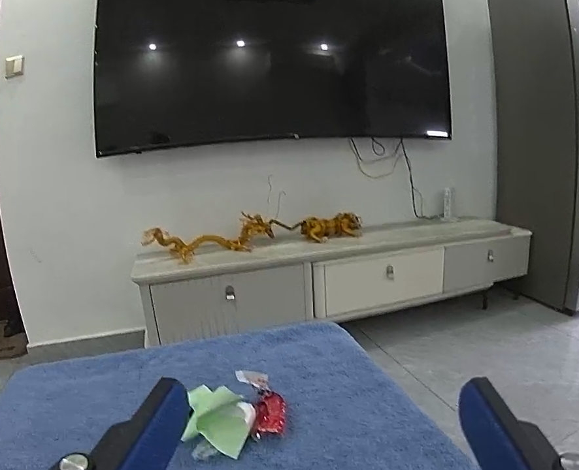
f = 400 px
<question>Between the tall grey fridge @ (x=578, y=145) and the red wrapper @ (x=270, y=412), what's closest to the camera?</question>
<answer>red wrapper</answer>
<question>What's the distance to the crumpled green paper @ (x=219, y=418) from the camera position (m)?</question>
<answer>0.38</answer>
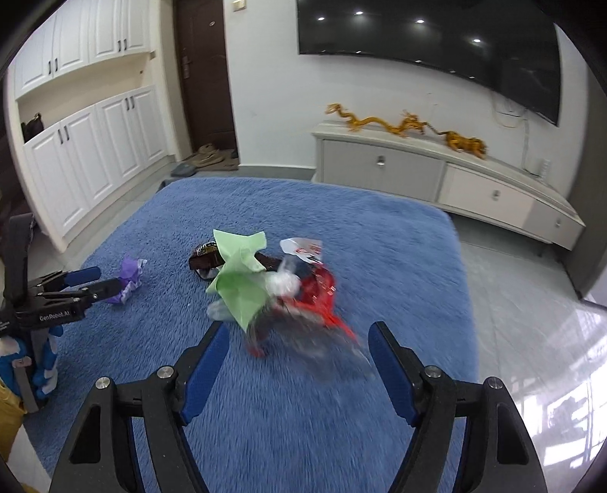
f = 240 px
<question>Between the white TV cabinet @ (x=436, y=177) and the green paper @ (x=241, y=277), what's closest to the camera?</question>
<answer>green paper</answer>
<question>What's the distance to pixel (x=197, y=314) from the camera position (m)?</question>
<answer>0.21</answer>
